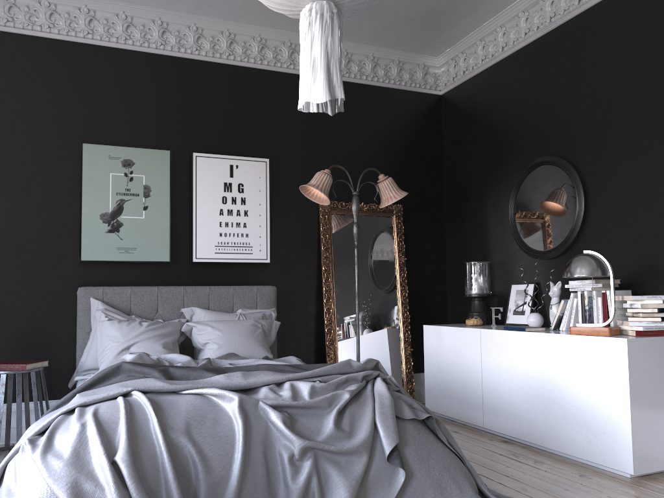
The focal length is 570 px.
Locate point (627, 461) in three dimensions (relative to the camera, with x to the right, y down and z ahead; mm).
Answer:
(1846, 1255, 3593)

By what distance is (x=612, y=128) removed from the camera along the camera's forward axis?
14.8ft

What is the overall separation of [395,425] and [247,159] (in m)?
3.47

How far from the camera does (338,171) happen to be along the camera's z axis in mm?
6149

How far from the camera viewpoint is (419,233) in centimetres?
649

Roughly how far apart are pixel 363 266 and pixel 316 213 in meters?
0.75

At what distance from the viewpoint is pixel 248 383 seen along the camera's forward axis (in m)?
3.17

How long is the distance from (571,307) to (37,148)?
466 centimetres

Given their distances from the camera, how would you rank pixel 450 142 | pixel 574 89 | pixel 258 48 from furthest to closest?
pixel 450 142 > pixel 258 48 > pixel 574 89

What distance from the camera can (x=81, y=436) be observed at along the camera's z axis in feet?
8.55

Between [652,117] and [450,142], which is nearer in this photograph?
[652,117]

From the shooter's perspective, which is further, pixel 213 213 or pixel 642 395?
pixel 213 213

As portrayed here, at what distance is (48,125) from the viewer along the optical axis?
16.7 ft

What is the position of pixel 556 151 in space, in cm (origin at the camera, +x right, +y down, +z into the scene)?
(197, -96, 505)

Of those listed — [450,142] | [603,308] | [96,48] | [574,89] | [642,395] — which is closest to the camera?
[642,395]

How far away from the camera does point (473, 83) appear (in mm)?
6175

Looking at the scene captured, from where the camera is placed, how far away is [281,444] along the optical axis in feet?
9.39

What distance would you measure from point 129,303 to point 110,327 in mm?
475

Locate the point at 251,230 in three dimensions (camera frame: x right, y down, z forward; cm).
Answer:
(-79, -30, 568)

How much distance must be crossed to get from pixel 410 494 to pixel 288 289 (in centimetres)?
316

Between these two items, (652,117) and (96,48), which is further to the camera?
(96,48)

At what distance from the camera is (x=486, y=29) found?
583 cm

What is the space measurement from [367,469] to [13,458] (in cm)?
172
